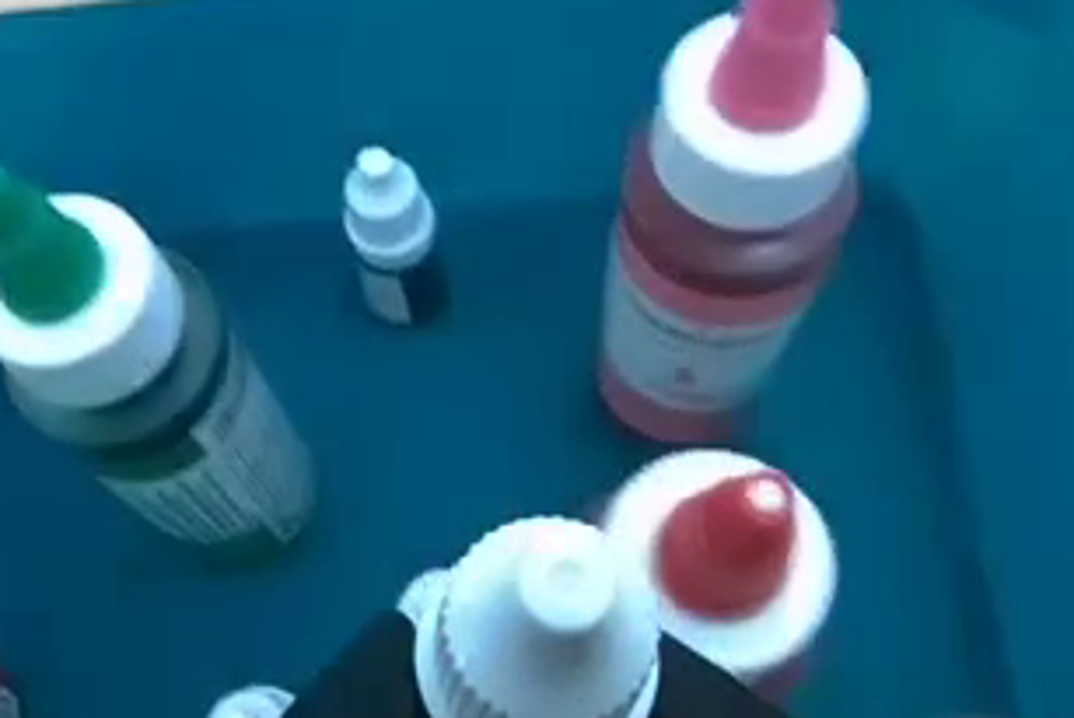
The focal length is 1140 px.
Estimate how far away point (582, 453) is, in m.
0.24
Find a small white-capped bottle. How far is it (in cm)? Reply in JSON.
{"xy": [540, 642], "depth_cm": 7.6}
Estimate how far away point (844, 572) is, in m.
0.23
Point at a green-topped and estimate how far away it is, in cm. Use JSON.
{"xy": [89, 327], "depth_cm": 15.3}
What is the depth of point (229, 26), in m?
0.22
